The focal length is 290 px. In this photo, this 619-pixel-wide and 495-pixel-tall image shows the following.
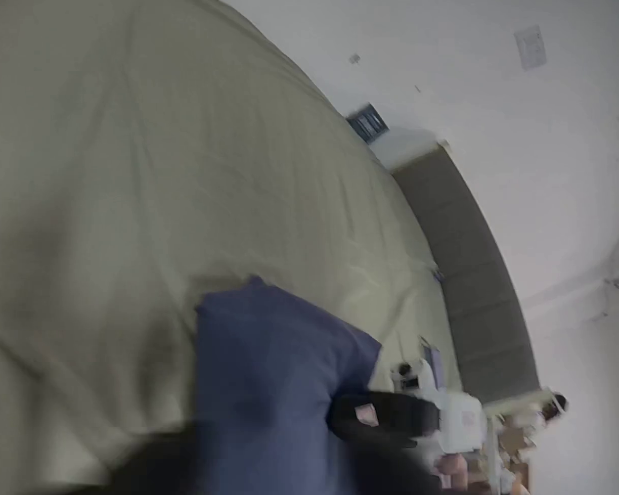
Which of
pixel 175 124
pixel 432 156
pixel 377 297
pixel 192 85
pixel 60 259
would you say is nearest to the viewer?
pixel 60 259

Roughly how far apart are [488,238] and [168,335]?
108.8 centimetres

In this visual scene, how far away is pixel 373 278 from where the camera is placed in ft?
1.769

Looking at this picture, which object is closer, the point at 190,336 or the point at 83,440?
the point at 83,440

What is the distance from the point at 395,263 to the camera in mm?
721

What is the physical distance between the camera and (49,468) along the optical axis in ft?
0.201

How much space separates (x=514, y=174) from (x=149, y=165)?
7.463ft

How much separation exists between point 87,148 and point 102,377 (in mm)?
147

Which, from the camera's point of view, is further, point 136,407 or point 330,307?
point 330,307

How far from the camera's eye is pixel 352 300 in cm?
41.2

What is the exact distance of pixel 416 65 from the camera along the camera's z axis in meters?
1.062

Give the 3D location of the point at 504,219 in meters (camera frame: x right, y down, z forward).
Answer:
(1.392, -0.252, 1.775)

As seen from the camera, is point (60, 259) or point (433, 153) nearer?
point (60, 259)

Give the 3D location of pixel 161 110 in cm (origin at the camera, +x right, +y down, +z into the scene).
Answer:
(-12.8, -13.0, 22.2)

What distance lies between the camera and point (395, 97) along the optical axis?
121.4 cm

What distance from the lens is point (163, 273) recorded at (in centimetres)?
16.7

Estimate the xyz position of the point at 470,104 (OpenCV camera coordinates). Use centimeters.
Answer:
(82.6, -76.0, 124.5)

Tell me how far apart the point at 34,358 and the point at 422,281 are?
0.961 meters

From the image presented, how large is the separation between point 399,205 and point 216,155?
893mm

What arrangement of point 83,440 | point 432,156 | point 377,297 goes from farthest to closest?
point 432,156 > point 377,297 > point 83,440

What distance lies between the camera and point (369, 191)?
0.765 metres

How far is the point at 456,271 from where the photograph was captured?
961 mm

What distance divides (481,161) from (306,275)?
1.836 m
